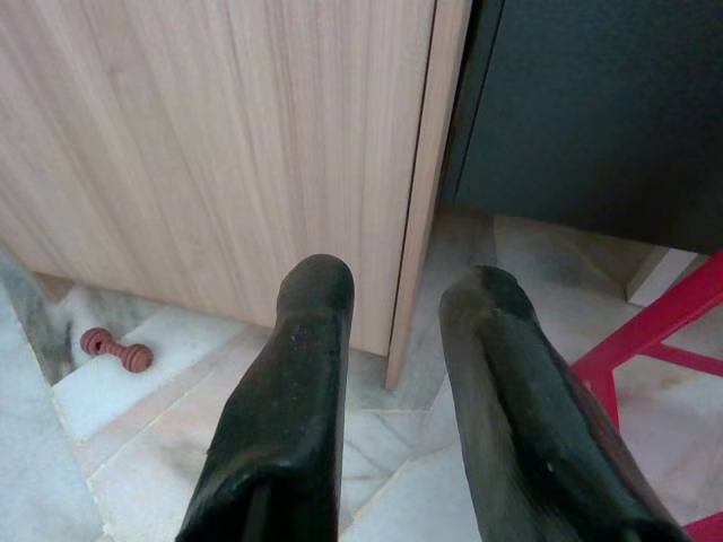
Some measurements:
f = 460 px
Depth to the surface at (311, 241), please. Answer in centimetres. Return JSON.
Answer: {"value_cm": 43.4}
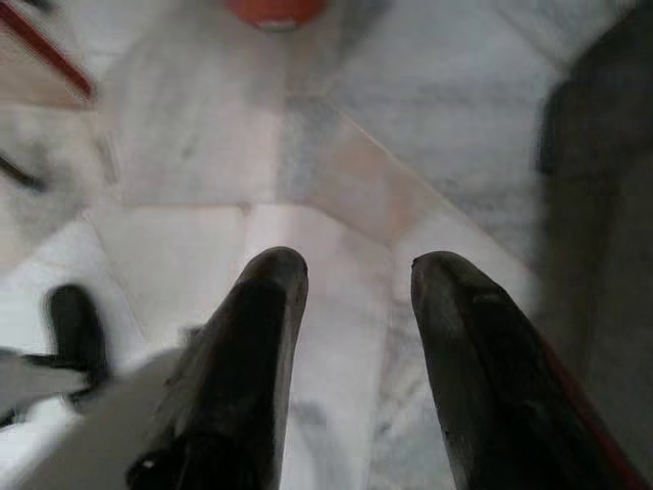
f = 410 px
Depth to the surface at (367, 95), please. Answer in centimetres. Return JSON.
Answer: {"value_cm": 65.2}
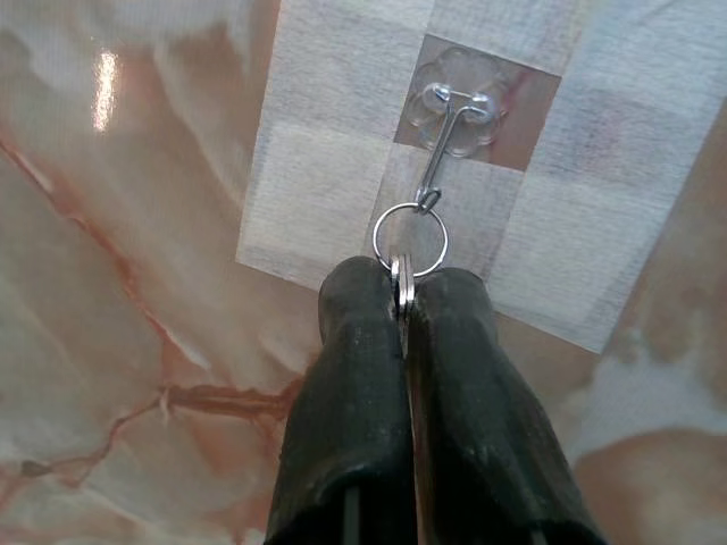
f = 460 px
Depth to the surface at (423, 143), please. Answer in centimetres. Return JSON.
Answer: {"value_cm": 10.1}
